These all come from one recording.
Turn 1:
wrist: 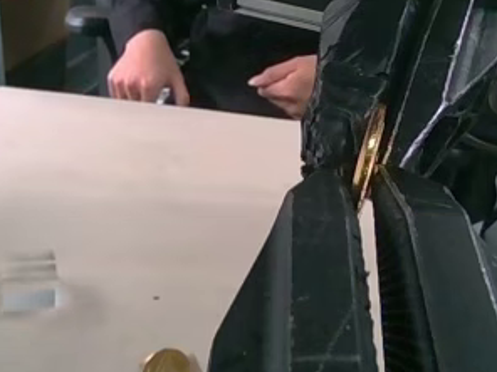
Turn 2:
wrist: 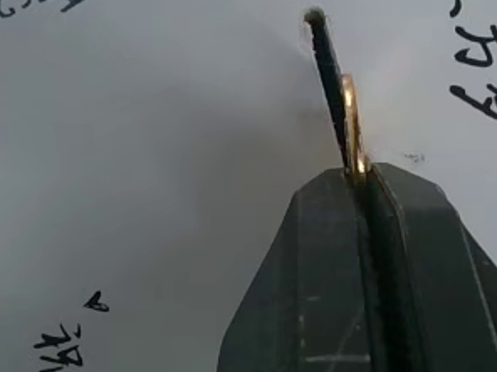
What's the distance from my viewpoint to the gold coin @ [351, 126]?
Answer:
I'd estimate 4.0 inches.
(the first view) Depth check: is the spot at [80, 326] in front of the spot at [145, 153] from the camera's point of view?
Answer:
Yep
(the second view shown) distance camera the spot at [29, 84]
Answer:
4.5 inches from the camera.
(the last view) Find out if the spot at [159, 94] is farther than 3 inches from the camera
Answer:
Yep
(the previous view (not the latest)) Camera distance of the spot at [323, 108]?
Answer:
Approximately 4.2 inches.
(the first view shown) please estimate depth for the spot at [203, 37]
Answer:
I'd estimate 37.3 inches.
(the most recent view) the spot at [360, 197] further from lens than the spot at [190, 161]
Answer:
Nope
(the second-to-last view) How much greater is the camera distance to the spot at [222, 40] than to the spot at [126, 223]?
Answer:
18.7 inches behind.
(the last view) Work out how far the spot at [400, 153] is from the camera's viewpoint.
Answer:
Looks like 4.7 inches.
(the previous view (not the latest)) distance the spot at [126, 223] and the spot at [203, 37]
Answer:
~21.4 inches
